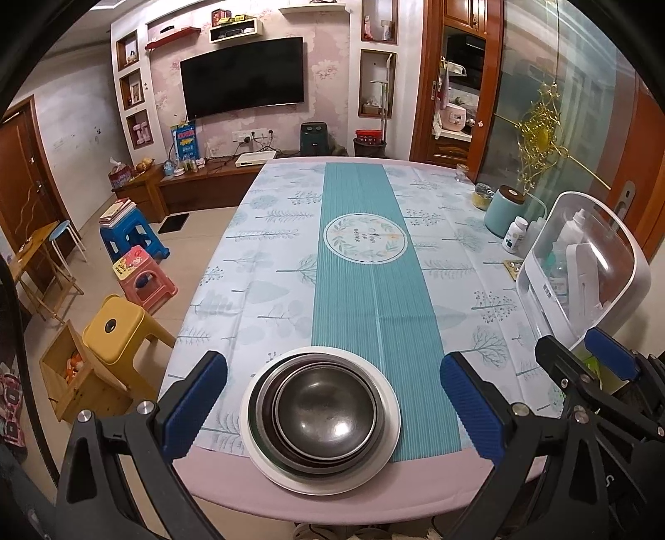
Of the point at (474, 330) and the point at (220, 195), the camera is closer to the point at (474, 330).
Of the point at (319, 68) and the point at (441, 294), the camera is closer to the point at (441, 294).
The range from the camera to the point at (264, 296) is 49 cm.
